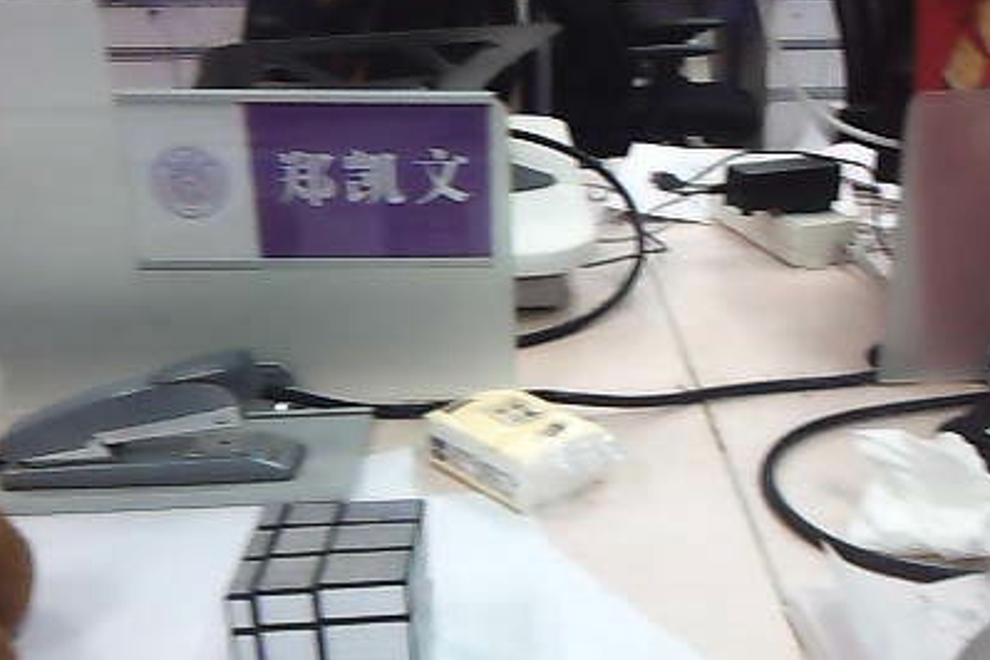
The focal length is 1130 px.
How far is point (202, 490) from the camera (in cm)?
52.5
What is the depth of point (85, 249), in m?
0.577
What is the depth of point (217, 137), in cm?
55.7
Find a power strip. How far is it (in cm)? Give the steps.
Position in the image: (812, 239)
Opposite edges: (741, 234), (853, 241)
Size in pixels = √((853 - 741)² + (241 - 234)²) = 112 px
Actual size ≈ 9.2 cm
Distance from the camera = focal length × actual size / size in pixels = 1130 × 9.2 / 112 = 92.8 cm
